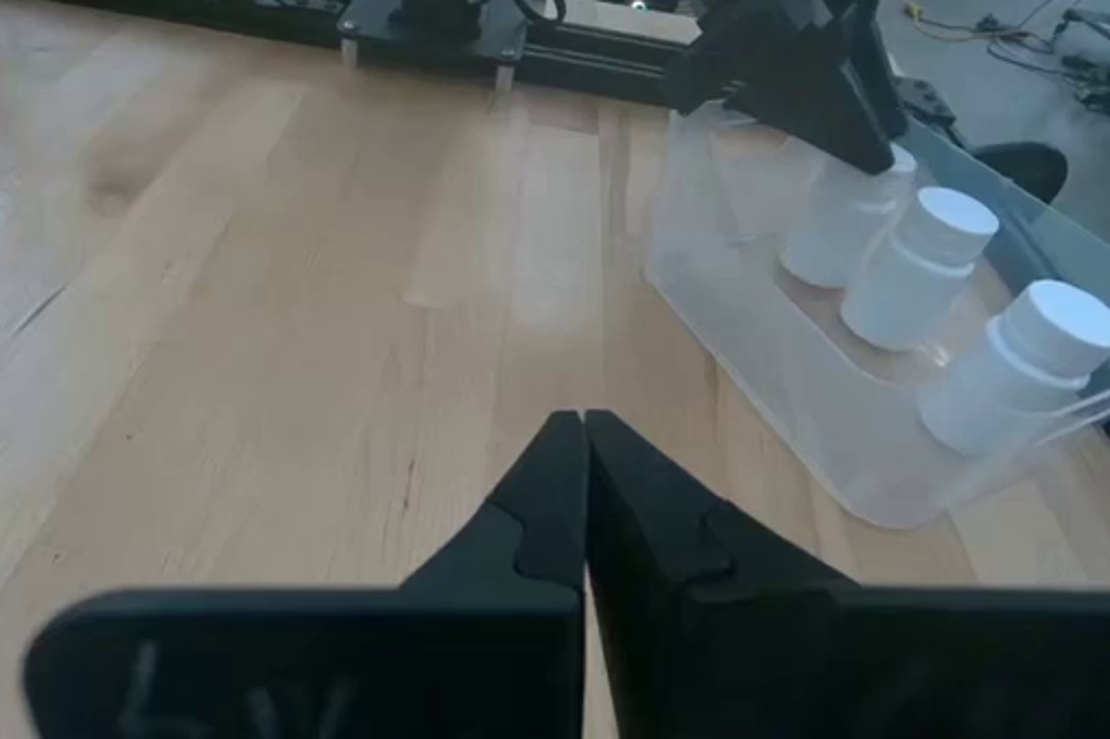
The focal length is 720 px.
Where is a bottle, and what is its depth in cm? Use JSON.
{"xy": [916, 270], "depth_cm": 31.5}
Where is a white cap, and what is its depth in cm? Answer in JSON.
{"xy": [945, 228], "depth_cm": 30.3}
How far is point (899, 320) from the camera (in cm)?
33.4
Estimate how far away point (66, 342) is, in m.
0.286
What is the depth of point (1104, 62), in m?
3.295
